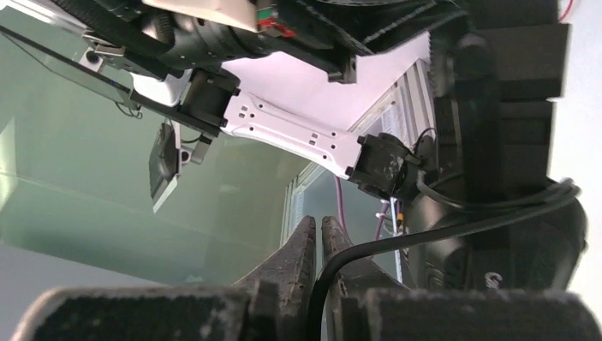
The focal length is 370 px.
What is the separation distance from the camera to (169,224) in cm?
172.7

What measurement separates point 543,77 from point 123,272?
228.3 centimetres

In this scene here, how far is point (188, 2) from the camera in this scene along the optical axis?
14.3cm

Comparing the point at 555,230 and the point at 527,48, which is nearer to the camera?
the point at 527,48

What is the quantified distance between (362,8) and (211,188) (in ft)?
4.662

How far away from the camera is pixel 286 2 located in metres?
0.158

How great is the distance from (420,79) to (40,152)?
1407mm

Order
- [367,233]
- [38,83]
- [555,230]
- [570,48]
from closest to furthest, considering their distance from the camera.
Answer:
[555,230]
[570,48]
[367,233]
[38,83]

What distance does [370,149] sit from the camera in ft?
1.698

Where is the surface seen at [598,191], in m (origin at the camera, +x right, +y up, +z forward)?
(0.305, -0.021, 0.358)

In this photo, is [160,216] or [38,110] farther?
[160,216]

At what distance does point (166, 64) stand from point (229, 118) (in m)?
0.258

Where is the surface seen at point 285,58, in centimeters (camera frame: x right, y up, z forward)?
(-3.1, 23.7, 78.6)

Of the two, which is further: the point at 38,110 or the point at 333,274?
the point at 38,110

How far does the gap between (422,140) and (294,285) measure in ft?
1.947

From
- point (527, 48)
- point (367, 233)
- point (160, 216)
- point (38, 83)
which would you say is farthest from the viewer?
point (160, 216)

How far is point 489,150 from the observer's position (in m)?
0.132

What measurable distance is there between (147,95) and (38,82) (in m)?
1.024

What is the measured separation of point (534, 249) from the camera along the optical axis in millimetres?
144

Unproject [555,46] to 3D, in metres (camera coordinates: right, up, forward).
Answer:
(0.083, 0.041, 0.116)

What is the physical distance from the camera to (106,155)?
141.6cm

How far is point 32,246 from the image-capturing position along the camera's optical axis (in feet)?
6.089

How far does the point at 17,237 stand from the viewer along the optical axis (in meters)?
1.797
